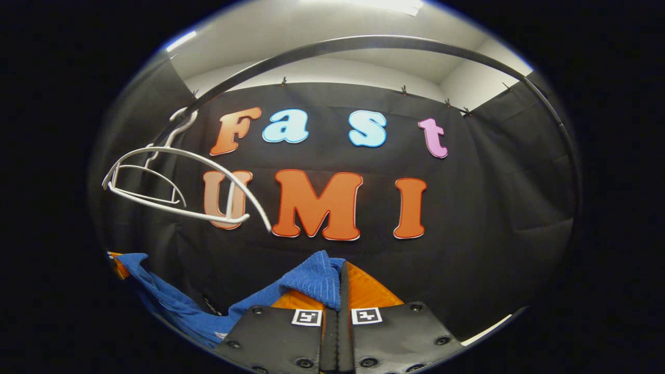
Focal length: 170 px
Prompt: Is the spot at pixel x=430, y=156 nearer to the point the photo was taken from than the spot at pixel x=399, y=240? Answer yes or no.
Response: No

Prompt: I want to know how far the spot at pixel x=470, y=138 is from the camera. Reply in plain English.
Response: The camera is 0.899 m from the spot at pixel x=470, y=138.

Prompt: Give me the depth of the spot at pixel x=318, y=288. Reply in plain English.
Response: The camera is 0.091 m from the spot at pixel x=318, y=288.

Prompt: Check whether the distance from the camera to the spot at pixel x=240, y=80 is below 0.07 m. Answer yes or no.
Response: No

